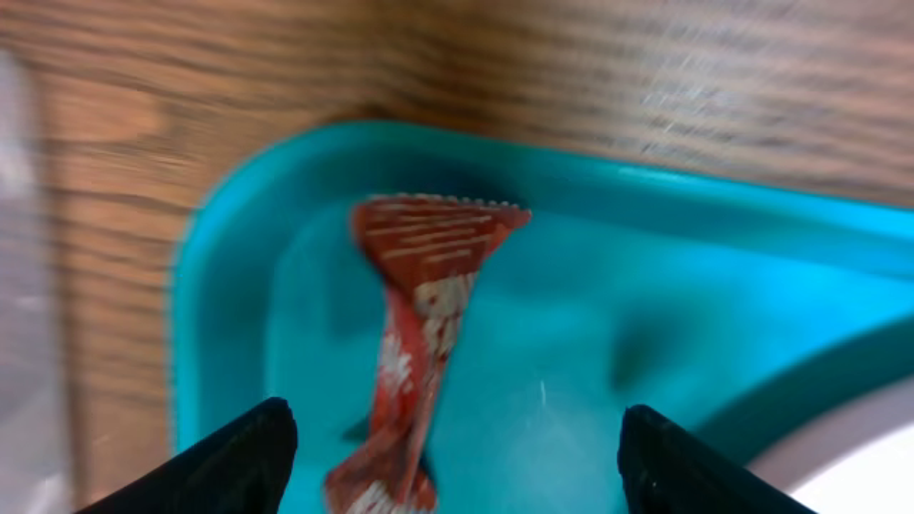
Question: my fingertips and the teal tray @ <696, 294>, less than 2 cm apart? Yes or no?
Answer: no

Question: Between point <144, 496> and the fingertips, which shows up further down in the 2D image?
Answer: point <144, 496>

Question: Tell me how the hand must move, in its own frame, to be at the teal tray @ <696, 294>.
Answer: right by 5.0 cm, up by 2.3 cm, forward by 1.3 cm

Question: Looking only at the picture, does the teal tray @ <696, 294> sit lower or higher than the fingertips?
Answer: higher

